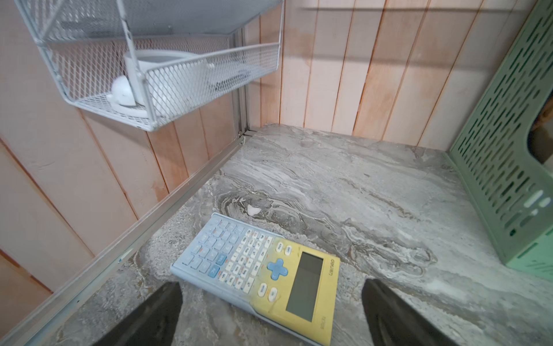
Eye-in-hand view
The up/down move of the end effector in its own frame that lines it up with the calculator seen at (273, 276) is 8 centimetres down.
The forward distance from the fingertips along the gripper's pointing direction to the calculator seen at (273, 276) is 6 centimetres.
